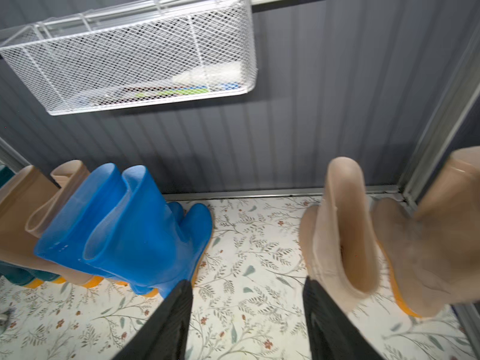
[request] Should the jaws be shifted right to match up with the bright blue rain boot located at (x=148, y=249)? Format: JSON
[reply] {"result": false}
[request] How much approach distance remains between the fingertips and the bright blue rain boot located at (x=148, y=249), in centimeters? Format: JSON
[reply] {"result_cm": 17.7}
